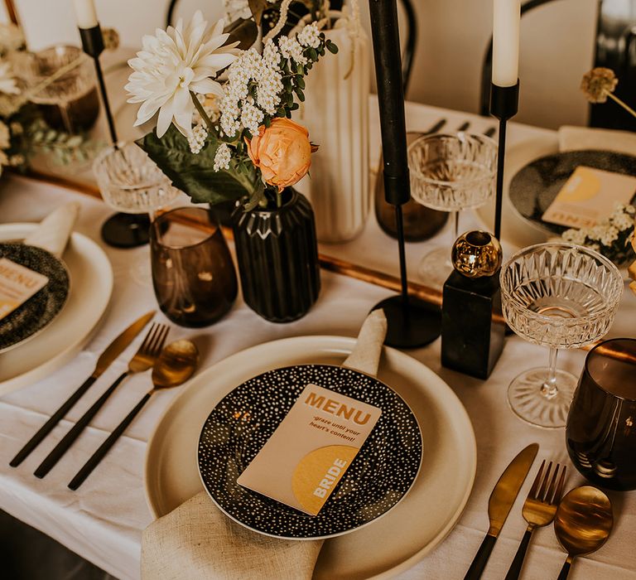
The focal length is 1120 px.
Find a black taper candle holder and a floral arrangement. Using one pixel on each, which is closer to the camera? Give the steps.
Black taper candle holder: at (119, 221), depth ≈ 133.6 cm
Floral arrangement: at (227, 109), depth ≈ 96.0 cm
Depths: 96.0 < 133.6
Closer: floral arrangement
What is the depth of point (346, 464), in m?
0.970
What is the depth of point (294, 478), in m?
0.963
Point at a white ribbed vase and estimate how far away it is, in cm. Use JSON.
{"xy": [339, 135], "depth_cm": 115.6}
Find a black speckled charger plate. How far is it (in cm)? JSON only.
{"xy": [261, 421], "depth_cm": 101.8}
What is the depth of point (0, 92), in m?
1.372
